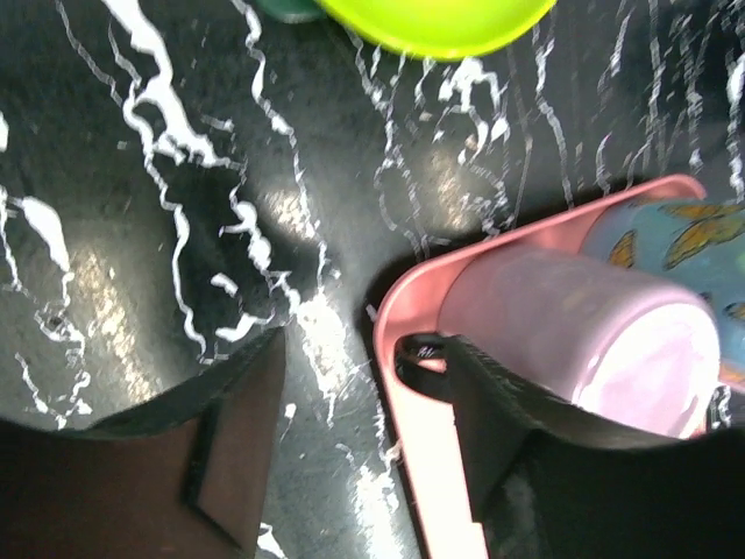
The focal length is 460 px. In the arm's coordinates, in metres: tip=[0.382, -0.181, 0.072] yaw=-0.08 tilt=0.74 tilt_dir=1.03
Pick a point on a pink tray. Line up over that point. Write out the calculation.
Pink tray: at (408, 303)
Where the gripper would land: (317, 299)
Gap right in the picture ≈ 0.044 m
Gap up in the picture ≈ -0.005 m
Picture right, in the arm's axes = (cos(yaw), sin(yaw)) = (cos(-0.08), sin(-0.08)) = (0.997, -0.080)
Picture up, in the arm's axes = (-sin(yaw), cos(yaw)) = (0.080, 0.997)
Move = gap right · picture right + gap up · picture up = 0.044 · (0.997, -0.080) + (-0.005) · (0.080, 0.997) = (0.043, -0.009) m
Target = tip + move = (0.382, -0.181) + (0.043, -0.009) = (0.425, -0.190) m
Distance to move = √(0.043² + (-0.009)²) = 0.044 m
Lined up already (within 0.02 m)? 0.044 ≥ 0.02, so no
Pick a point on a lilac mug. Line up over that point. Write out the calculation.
Lilac mug: at (594, 338)
Where the gripper would land: (317, 299)
Gap right in the picture ≈ 0.074 m
Gap up in the picture ≈ 0.001 m
Picture right, in the arm's axes = (cos(yaw), sin(yaw)) = (cos(-0.08), sin(-0.08)) = (0.997, -0.080)
Picture up, in the arm's axes = (-sin(yaw), cos(yaw)) = (0.080, 0.997)
Move = gap right · picture right + gap up · picture up = 0.074 · (0.997, -0.080) + 0.001 · (0.080, 0.997) = (0.074, -0.005) m
Target = tip + move = (0.382, -0.181) + (0.074, -0.005) = (0.456, -0.186) m
Distance to move = √(0.074² + (-0.005)²) = 0.074 m
Lined up already (within 0.02 m)? 0.074 ≥ 0.02, so no
